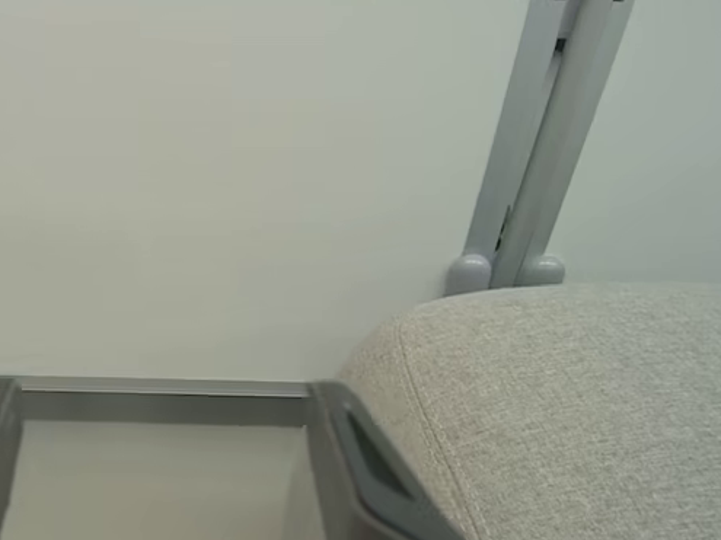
Operator: Looking at this photo, is the spot at (592,393) farther from the camera than the spot at (605,86)?
Robot: No.
Operator: Looking at this photo, is the spot at (184,270) farther from the camera than the spot at (708,264)?
Robot: No.
Operator: Looking at this photo, is the spot at (463,141) farther from the camera than the spot at (111,42)?
Robot: Yes.
Operator: Can you tell how far the spot at (587,13) is from the camera?
Robot: 66.8 centimetres.
Operator: How far off is the spot at (708,264) from the spot at (184,270)?
Robot: 50.0 centimetres.
Operator: Distance between the spot at (592,393) and the spot at (605,86) please
Robot: 40.7 centimetres.
